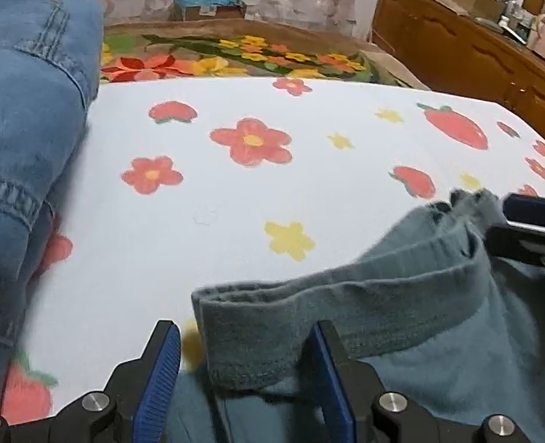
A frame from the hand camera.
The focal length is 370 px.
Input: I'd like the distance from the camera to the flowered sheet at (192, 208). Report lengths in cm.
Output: The estimated depth of the flowered sheet at (192, 208) from the camera is 19.4 cm.
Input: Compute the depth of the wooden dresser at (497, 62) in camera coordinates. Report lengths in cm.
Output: Relative to the camera, the wooden dresser at (497, 62) sits at a depth of 129.9 cm.
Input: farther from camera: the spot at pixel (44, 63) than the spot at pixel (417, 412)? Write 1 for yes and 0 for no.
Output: 1
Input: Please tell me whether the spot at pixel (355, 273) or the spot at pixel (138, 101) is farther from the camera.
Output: As for the spot at pixel (355, 273) and the spot at pixel (138, 101), the farther away is the spot at pixel (138, 101).
